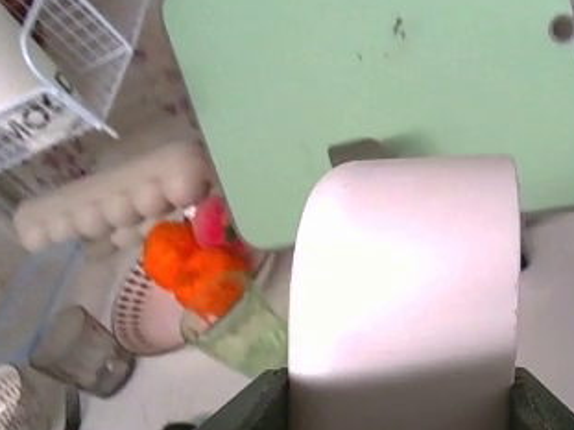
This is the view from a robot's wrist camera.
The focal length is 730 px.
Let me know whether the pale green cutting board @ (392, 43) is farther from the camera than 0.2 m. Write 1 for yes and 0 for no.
1

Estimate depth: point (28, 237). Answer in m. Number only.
0.945

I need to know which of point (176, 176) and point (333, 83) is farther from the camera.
point (176, 176)

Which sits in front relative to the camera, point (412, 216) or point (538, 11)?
point (412, 216)

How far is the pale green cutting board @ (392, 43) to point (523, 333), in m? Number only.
0.227

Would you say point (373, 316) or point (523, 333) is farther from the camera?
point (523, 333)

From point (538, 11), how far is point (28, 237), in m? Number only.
0.695

